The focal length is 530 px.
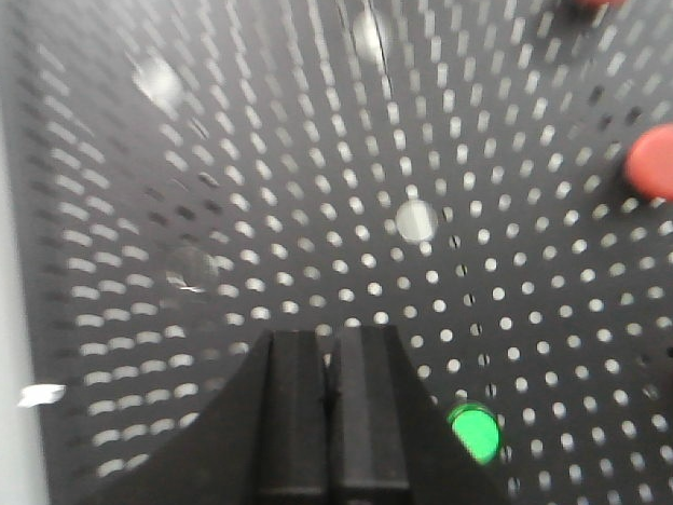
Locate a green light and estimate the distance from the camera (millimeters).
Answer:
[475, 433], 265 millimeters

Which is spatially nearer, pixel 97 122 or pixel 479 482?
pixel 479 482

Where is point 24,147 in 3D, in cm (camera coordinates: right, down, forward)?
(-18.2, -6.2, 30.8)

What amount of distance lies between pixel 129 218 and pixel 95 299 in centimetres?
4.7

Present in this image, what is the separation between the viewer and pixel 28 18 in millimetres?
316

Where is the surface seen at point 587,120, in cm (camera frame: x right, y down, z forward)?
(13.0, -6.9, 27.9)

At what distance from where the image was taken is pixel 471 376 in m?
0.274

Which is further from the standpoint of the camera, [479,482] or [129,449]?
[129,449]

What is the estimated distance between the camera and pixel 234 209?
11.35 inches

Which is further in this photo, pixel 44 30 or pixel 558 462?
pixel 44 30

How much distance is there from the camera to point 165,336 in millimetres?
283

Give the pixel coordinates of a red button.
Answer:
[657,163]

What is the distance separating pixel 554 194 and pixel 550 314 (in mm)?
61

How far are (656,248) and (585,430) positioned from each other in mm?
98

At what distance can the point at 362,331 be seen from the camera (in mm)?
107

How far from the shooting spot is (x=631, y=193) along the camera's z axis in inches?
10.88

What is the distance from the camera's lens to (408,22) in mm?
295

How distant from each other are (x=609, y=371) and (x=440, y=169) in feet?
0.430

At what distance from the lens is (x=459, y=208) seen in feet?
0.915
